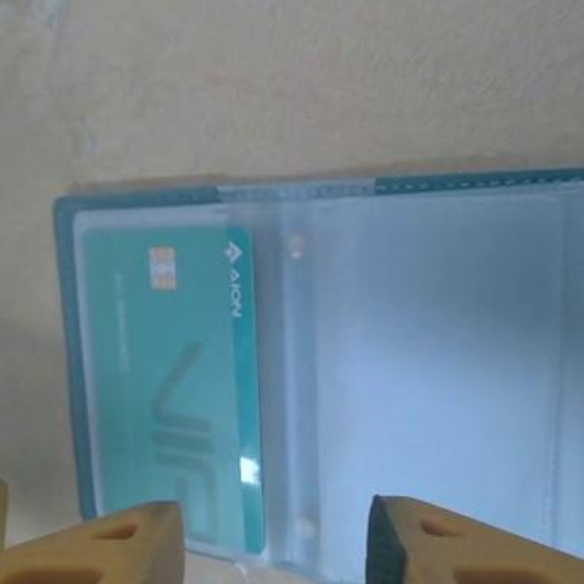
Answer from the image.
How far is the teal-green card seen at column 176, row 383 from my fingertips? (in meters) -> 0.083 m
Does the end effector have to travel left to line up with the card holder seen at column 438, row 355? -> No
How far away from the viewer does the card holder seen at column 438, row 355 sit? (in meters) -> 0.139 m
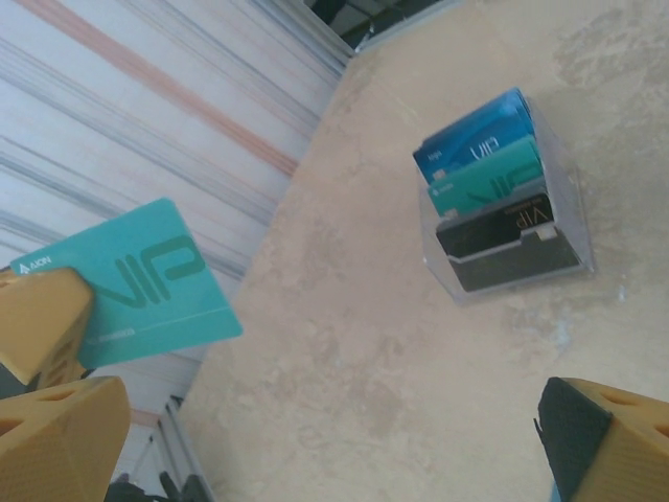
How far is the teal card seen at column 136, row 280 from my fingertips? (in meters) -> 0.090 m
